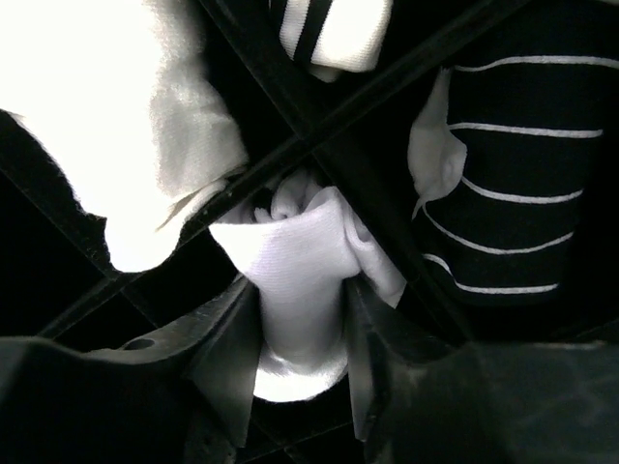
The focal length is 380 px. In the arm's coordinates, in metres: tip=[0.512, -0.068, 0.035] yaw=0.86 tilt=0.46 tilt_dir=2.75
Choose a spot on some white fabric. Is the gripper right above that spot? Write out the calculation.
White fabric: pixel (297, 250)
Where the gripper would land: (303, 277)
Error right in the image ~ 0.006 m
Error up in the image ~ 0.030 m
Image right, in the arm's axes = (cos(yaw), sin(yaw)) = (cos(0.86), sin(0.86)) = (0.652, 0.758)
Image up, in the arm's axes = (-sin(yaw), cos(yaw)) = (-0.758, 0.652)
Move = error right * image right + error up * image up = 0.006 * (0.652, 0.758) + 0.030 * (-0.758, 0.652) = (-0.019, 0.024) m
New position = tip + move = (0.512, -0.068) + (-0.019, 0.024) = (0.493, -0.044) m
Distance to move = sqrt((-0.019)**2 + 0.024**2) = 0.031 m
Lined up (within 0.02 m)? 0.031 >= 0.02, so no
